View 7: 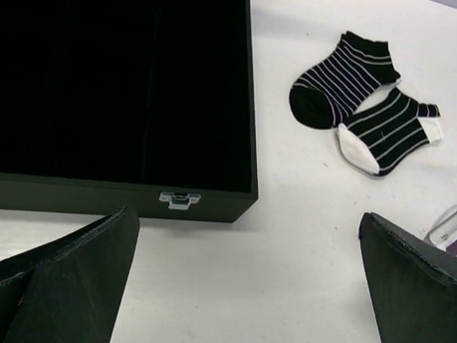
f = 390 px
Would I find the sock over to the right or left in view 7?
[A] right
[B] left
[A]
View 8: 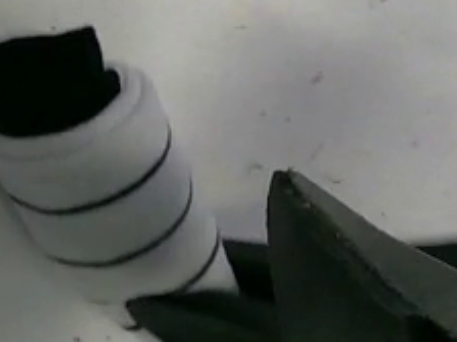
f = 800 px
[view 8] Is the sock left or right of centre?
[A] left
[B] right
[A]
